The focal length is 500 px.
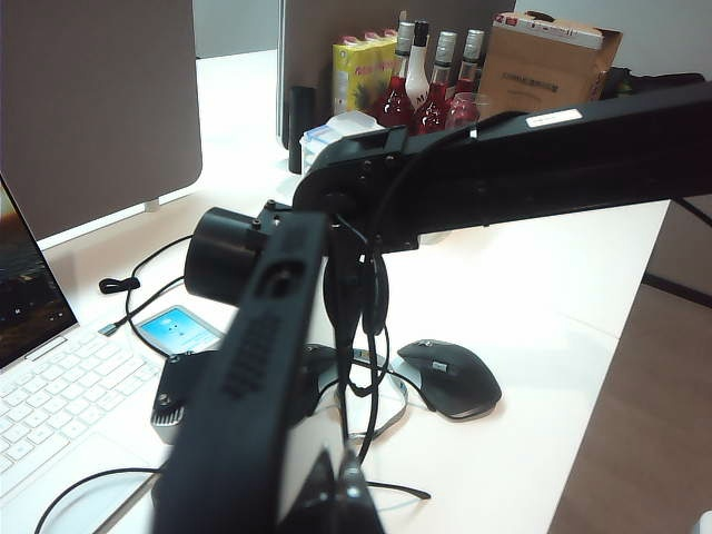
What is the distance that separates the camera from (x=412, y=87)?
103.4 cm

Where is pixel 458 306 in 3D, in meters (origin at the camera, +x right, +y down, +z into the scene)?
(0.130, 0.053, 0.704)

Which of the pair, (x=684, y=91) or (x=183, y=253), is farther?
(x=183, y=253)

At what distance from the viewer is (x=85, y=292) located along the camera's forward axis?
635 mm

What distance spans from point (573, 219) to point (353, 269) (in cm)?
80.4

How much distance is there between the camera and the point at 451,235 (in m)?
0.87

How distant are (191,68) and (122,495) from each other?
1.959 feet

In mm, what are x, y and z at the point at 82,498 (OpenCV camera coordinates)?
(-231, 188, 413)

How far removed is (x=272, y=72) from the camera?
5.361ft

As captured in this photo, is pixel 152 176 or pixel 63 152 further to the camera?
pixel 152 176

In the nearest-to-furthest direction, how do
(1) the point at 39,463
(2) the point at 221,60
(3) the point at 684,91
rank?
(3) the point at 684,91, (1) the point at 39,463, (2) the point at 221,60

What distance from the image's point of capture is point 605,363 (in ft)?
2.10

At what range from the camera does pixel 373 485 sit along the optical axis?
0.46m

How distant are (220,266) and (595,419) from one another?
155.5cm

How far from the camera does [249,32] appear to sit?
8.387 feet

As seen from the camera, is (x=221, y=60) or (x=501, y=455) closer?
(x=501, y=455)

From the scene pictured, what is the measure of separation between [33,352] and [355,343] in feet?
1.14

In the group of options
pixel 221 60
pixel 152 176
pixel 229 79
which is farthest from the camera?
pixel 221 60

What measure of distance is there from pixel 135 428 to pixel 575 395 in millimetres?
472

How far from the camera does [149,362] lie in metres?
0.55

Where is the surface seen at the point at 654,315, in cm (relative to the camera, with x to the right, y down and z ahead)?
(117.6, 19.1, 206.5)

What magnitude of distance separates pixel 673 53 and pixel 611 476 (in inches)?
59.06

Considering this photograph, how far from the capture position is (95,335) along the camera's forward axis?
565 millimetres
